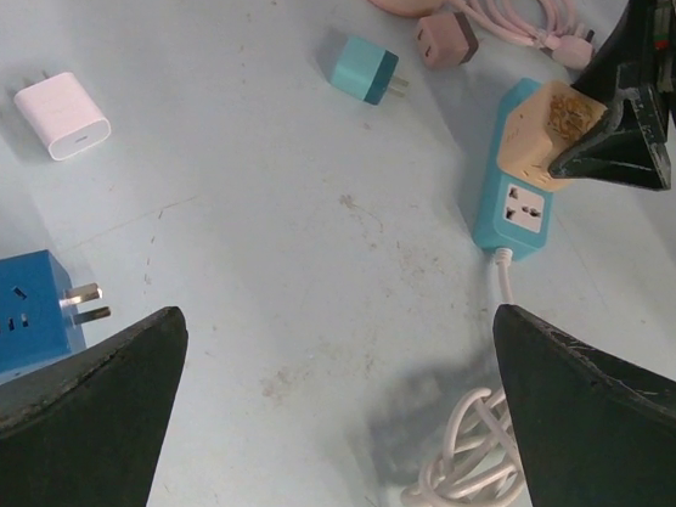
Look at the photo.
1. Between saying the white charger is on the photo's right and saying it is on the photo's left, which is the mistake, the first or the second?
the first
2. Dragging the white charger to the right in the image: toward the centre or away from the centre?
toward the centre
